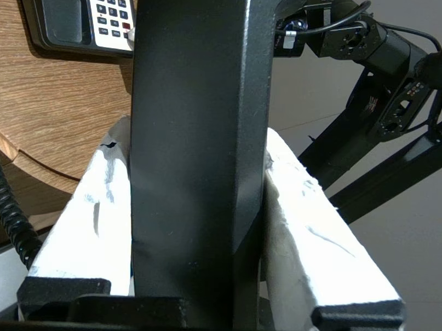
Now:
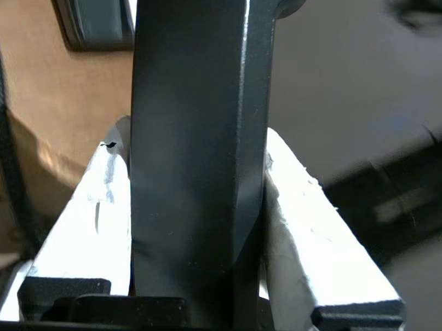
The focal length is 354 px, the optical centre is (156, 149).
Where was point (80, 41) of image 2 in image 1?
[44, 42]
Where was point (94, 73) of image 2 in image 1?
[54, 75]
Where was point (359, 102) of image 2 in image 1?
[289, 124]
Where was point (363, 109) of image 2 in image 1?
[293, 130]
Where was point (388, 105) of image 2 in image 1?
[313, 128]
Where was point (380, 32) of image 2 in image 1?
[307, 63]
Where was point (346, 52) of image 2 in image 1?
[279, 79]
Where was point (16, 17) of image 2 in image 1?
out of view
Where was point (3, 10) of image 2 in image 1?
out of view
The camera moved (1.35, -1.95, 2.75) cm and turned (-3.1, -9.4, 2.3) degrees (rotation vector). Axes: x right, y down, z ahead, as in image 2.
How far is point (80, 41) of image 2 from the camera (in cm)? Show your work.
Match in image 1: (44, 42)
Lens distortion: small
Without the rotation = (44, 42) rotated by (3.1, 9.4, -2.3) degrees = (99, 29)
Parallax in x = 99 - 80 = 19 px
Pixels from centre = 99 - 156 = -57 px
Depth = (focal length * move right - pixels from centre * move ahead) / parallax = (354 * 1.35 - (-57) * 2.75) / 19 = (477.9 - (-156.75)) / 19 = 634.65 / 19 = 33.4 cm
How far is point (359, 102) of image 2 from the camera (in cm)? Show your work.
Match in image 1: (289, 124)
Lens distortion: small
Without the rotation = (289, 124) rotated by (3.1, 9.4, -2.3) degrees = (360, 95)
Parallax in y = 95 - 102 = -7 px, too small to triangulate
Depth by eye: about 86.1 cm
